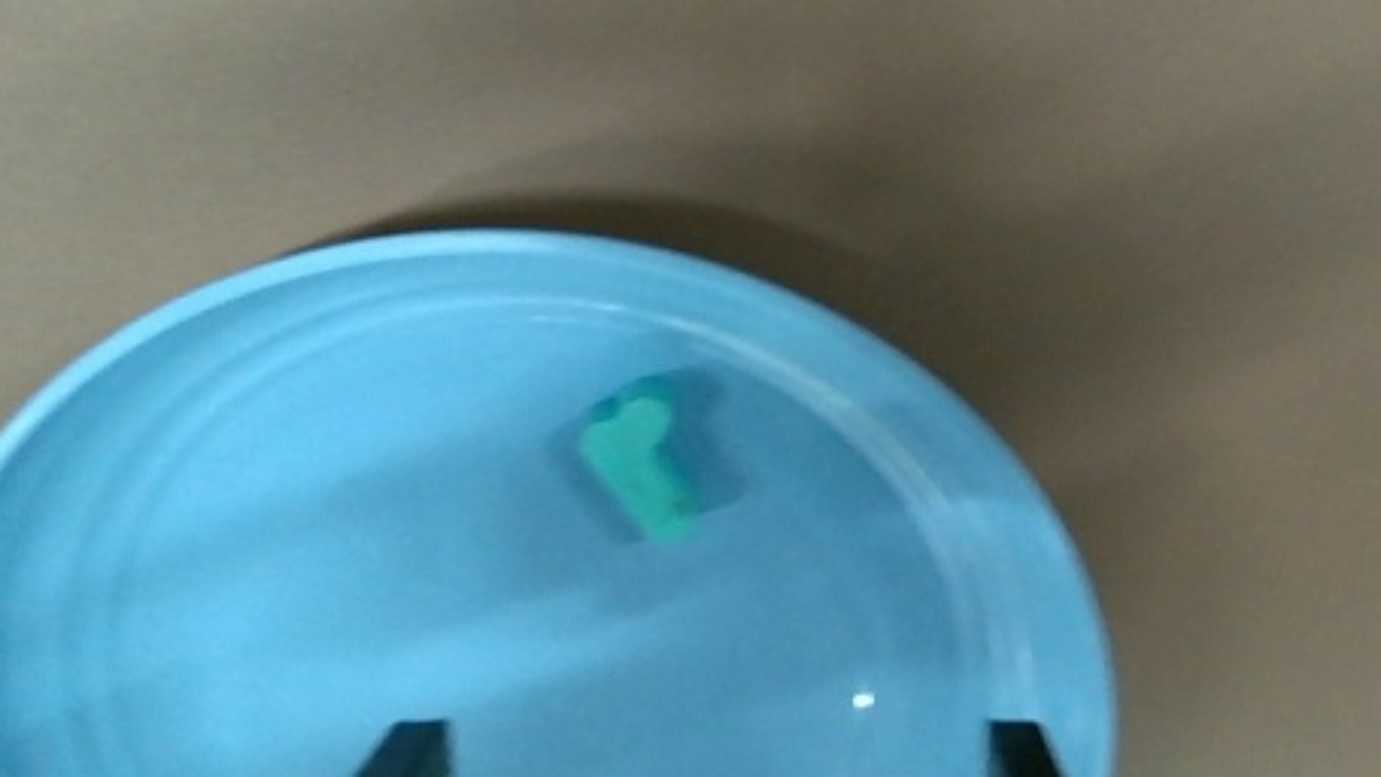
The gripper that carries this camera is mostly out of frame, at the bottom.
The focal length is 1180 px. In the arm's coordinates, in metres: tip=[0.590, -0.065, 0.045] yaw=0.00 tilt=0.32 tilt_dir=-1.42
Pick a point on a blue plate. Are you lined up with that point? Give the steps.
Blue plate: at (308, 514)
Spot straight below the gripper: (719, 569)
Error right in the image: about -0.070 m
Error up in the image: about 0.014 m
Image right, in the arm's axes = (cos(yaw), sin(yaw)) = (cos(0.00), sin(0.00)) = (1.000, 0.000)
Image up, in the arm's axes = (-sin(yaw), cos(yaw)) = (0.000, 1.000)
Move = error right * image right + error up * image up = -0.070 * (1.000, 0.000) + 0.014 * (0.000, 1.000) = (-0.070, 0.014) m
Target = tip + move = (0.590, -0.065) + (-0.070, 0.014) = (0.520, -0.051) m
Distance to move = sqrt((-0.070)^2 + 0.014^2) = 0.071 m
Lined up (within 0.02 m)? 0.071 >= 0.02, so no
